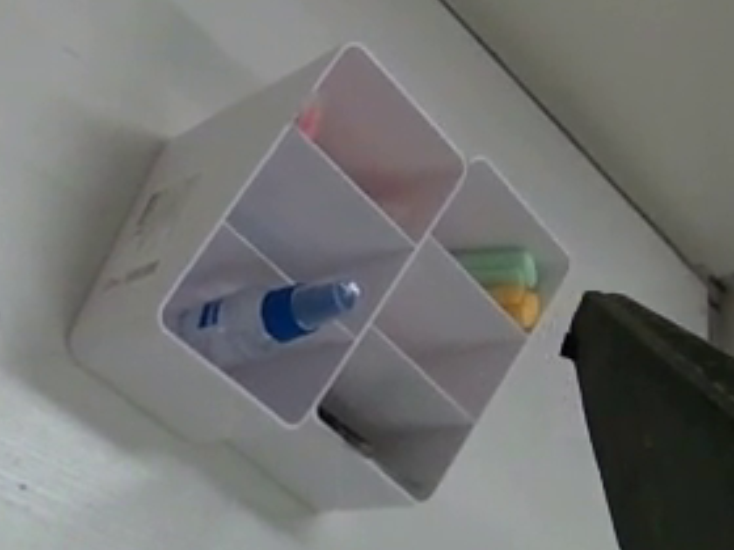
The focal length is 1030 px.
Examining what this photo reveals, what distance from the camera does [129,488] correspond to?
1.573 ft

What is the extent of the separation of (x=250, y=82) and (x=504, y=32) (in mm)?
305

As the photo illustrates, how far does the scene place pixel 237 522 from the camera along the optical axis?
524mm

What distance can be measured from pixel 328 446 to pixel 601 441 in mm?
364

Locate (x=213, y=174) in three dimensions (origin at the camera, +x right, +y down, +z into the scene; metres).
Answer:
(-0.071, -0.047, 0.471)

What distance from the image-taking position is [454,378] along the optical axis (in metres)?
0.570

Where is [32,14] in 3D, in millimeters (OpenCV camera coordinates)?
(-166, -130, 493)

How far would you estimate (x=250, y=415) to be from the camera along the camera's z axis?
469 millimetres

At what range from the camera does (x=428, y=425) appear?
1.814ft

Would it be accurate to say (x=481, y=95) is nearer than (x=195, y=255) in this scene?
No

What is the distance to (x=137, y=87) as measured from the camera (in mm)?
535

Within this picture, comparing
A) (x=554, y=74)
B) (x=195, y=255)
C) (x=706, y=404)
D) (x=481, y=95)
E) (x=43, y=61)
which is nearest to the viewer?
(x=706, y=404)

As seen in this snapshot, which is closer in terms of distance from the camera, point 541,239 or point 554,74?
point 541,239

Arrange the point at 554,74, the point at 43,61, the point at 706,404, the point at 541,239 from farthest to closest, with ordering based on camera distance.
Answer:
the point at 554,74
the point at 541,239
the point at 43,61
the point at 706,404

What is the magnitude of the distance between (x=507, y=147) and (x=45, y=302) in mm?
451

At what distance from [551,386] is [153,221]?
1.298ft

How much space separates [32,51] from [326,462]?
0.817 ft

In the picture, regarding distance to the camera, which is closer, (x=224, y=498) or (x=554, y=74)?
(x=224, y=498)

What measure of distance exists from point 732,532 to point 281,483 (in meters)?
0.464

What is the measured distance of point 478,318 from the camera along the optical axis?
1.805ft

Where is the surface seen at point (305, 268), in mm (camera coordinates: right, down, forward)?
(-32, -4, 530)

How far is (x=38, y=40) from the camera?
49.1cm

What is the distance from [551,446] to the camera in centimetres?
76.3
